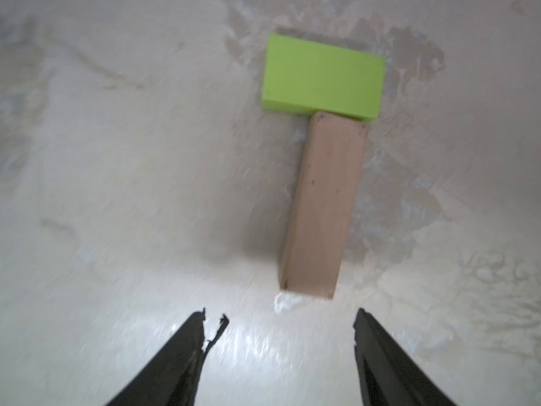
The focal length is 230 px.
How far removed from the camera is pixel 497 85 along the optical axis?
0.440 feet

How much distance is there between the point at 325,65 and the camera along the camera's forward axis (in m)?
0.11

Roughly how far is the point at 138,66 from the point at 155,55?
10mm

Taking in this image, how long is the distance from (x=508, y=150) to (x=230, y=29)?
0.598 ft

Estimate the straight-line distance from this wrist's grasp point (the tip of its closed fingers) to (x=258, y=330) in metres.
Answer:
0.04

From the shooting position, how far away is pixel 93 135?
12.1cm

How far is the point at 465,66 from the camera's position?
0.13 metres

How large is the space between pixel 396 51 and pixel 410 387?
149 mm

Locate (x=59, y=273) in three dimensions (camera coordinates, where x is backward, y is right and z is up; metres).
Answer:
(-0.125, -0.111, -0.035)

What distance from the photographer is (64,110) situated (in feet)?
0.39

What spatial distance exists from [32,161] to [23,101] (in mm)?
28

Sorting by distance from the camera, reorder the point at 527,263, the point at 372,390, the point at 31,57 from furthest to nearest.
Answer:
the point at 527,263 > the point at 31,57 > the point at 372,390

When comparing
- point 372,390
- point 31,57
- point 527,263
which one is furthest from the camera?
point 527,263

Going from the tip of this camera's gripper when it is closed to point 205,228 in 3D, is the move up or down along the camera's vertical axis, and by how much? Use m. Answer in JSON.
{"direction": "up", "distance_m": 0.037}

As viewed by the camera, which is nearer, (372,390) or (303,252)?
(372,390)

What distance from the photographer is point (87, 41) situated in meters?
0.12

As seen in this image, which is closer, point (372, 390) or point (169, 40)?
point (372, 390)

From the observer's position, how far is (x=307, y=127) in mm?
128

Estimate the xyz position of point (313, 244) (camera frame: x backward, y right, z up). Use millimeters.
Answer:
(-118, 23, -20)

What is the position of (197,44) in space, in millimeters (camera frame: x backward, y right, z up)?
(-121, -38, 77)

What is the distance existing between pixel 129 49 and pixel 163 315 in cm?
13.3

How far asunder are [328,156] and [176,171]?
0.08 meters

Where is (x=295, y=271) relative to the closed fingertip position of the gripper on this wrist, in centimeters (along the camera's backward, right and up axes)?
(-2.3, 0.8, 1.7)

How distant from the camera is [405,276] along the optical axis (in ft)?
0.46

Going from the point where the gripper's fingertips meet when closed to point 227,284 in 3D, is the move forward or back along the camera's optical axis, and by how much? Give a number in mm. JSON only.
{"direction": "forward", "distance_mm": 36}

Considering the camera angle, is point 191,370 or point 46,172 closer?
point 191,370

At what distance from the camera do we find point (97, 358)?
0.425 feet
